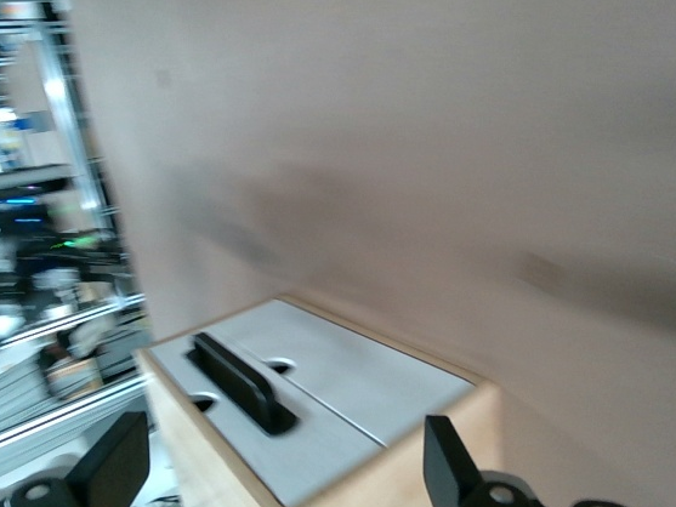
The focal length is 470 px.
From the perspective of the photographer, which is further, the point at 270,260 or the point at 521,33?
the point at 270,260

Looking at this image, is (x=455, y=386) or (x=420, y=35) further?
(x=455, y=386)

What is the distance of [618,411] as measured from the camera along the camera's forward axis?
1.006 ft

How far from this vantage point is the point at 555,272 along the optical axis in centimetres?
31.2

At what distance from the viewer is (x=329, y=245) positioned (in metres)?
0.519

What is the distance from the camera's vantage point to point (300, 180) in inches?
20.78

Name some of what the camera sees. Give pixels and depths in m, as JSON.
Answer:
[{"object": "top drawer", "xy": [294, 439], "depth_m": 0.348}, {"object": "handle", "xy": [239, 380], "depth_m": 0.397}]

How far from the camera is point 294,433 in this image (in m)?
0.356

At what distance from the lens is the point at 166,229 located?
103.1 centimetres

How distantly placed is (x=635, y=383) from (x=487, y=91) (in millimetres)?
206

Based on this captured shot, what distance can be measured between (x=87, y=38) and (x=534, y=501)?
4.276 ft

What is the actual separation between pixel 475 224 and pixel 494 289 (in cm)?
5.1

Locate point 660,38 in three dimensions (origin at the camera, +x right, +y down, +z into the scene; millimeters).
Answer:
(156, -104, 231)

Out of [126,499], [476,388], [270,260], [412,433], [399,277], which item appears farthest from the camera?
[270,260]

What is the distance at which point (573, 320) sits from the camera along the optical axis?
12.31 inches

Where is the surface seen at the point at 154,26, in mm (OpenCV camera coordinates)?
(-292, -363, 734)

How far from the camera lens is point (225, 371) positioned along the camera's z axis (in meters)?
0.420

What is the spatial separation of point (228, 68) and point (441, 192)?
14.02 inches
